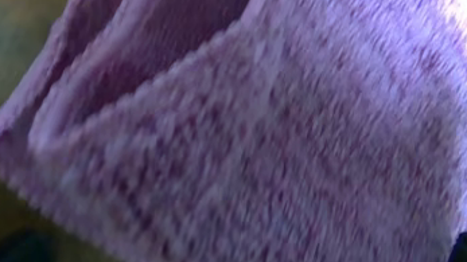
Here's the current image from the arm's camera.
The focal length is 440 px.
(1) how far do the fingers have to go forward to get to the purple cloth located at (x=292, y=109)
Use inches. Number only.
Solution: 0.2
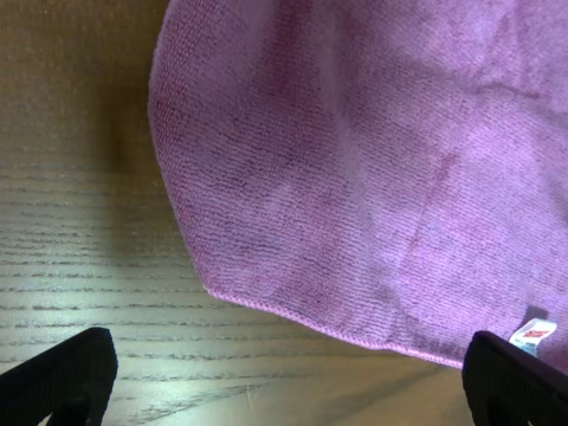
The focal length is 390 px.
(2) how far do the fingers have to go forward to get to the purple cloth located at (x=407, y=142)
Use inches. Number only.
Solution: 4.0
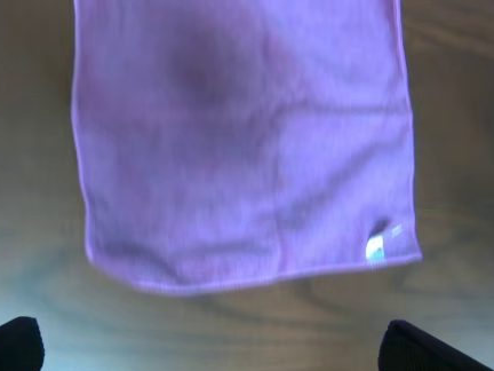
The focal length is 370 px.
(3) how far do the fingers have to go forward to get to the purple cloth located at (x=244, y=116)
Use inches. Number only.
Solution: 8.9
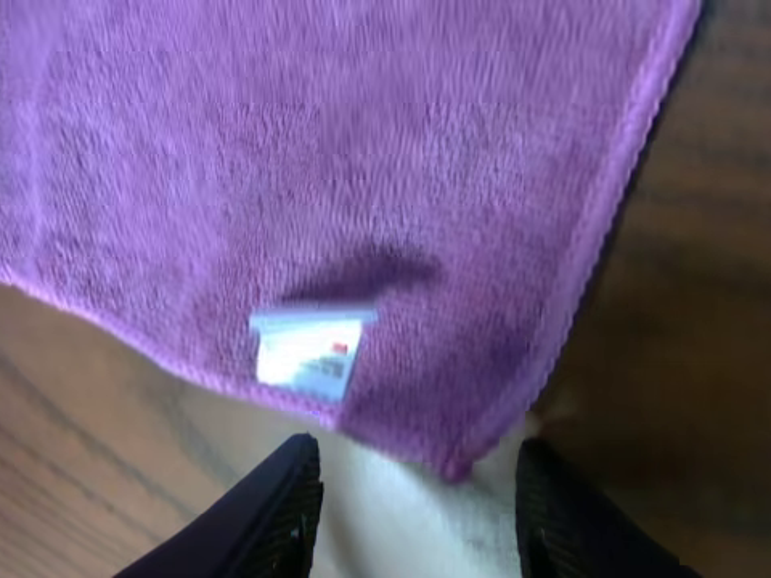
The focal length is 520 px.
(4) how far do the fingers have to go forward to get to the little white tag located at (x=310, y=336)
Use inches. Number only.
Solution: 0.7
